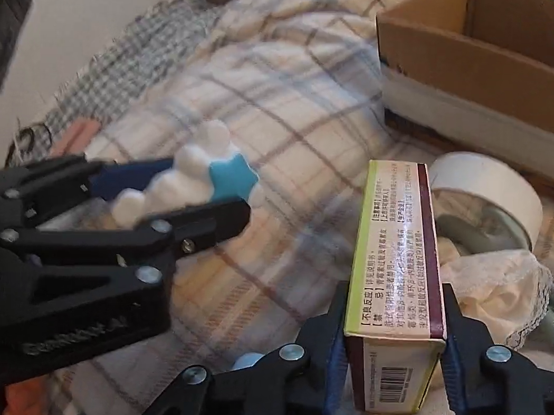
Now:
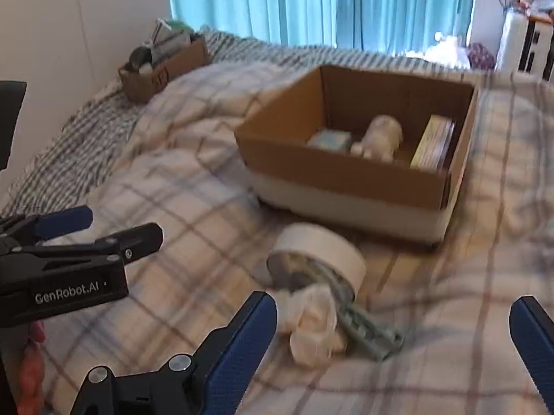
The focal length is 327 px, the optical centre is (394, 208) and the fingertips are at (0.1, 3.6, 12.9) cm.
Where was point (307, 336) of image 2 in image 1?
[494, 320]
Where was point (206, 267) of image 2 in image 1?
[320, 196]
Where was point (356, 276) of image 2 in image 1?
[534, 234]
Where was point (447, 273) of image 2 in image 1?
out of view
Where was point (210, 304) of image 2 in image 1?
[323, 252]
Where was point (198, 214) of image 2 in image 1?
[309, 120]
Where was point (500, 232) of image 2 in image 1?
out of view
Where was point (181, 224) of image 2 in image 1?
[286, 130]
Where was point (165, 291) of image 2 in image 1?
[257, 230]
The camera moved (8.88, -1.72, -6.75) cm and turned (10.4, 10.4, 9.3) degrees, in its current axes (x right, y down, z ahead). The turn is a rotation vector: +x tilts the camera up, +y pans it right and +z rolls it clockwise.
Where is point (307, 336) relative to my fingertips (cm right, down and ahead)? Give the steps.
In image 1: (494, 320)
Lens distortion: too large to triangulate
Estimated depth ≈ 20.6 cm
Right of the camera ≈ -6.0 cm
Down from the camera ≈ 8.8 cm
From the fingertips = (right, down, depth) − fingertips = (-6.0, 8.8, 20.6) − (0.1, 3.6, 12.9) = (-6.1, 5.2, 7.7) cm
Between the fingers? no
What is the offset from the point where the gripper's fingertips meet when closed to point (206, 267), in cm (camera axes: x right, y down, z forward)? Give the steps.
In image 1: (320, 196)
Lens distortion: too large to triangulate
Estimated depth ≈ 25.6 cm
Right of the camera ≈ -16.9 cm
Down from the camera ≈ 5.3 cm
From the fingertips = (right, down, depth) − fingertips = (-16.9, 5.3, 25.6) − (0.1, 3.6, 12.9) = (-17.0, 1.7, 12.7) cm
Between the fingers? no
